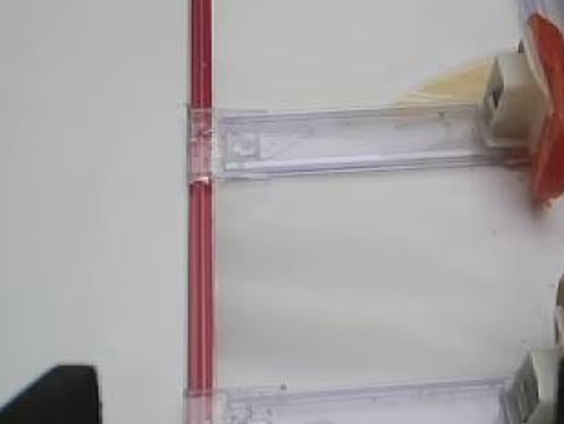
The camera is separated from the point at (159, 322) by 35.9cm.
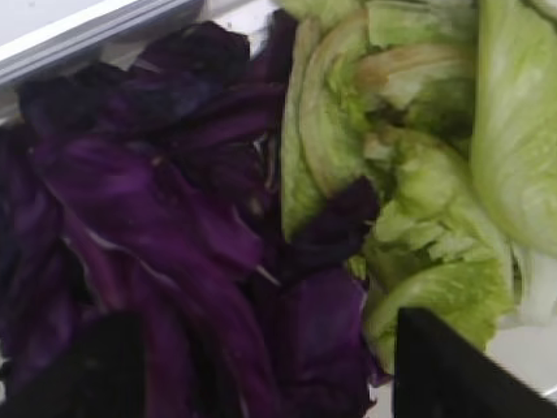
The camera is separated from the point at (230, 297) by 16.8cm.
